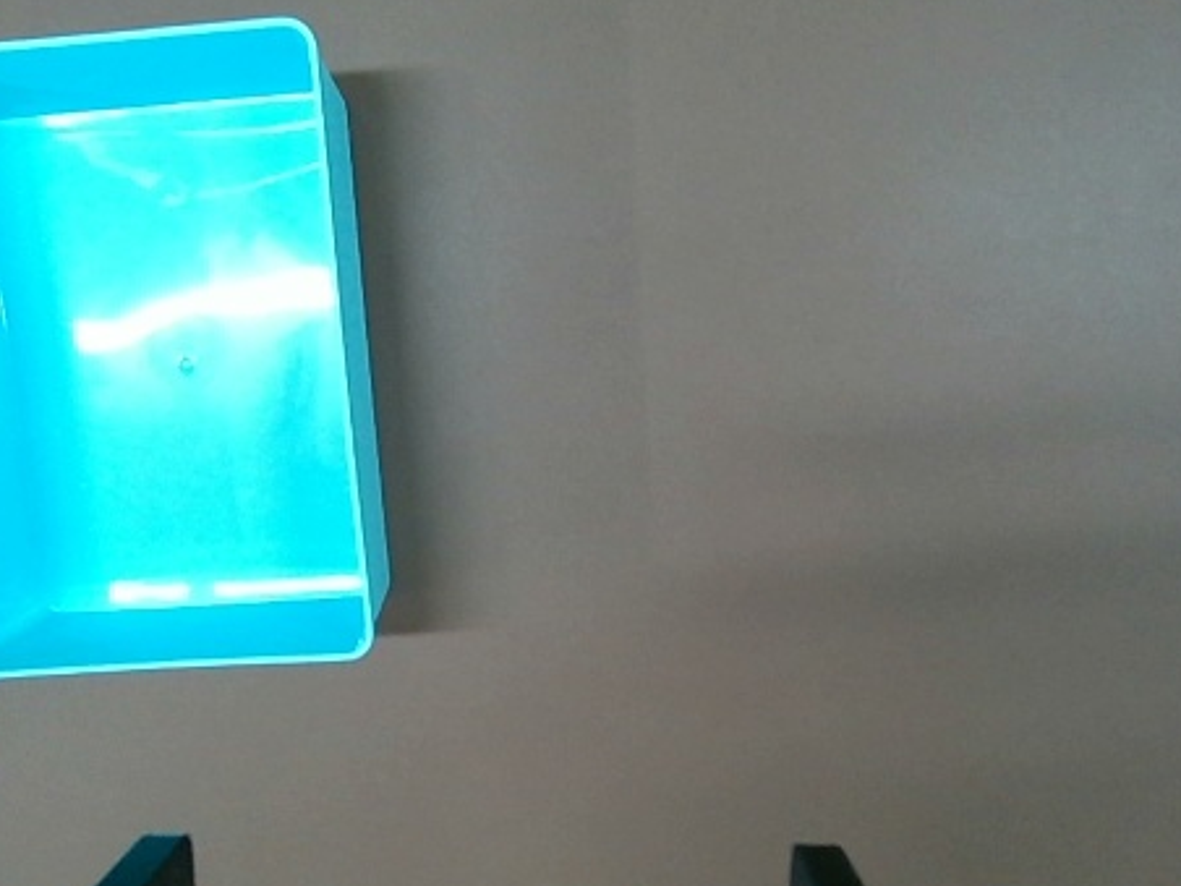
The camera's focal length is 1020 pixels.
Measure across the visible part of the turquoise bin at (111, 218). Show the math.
Actual size: about 32.5 cm
Opposite edges: (85, 37), (143, 667)
Size in pixels = sqrt((143 - 85)^2 + (667 - 37)^2) = 633 px
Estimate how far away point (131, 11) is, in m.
0.577
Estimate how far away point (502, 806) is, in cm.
65.5
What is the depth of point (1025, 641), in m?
0.629
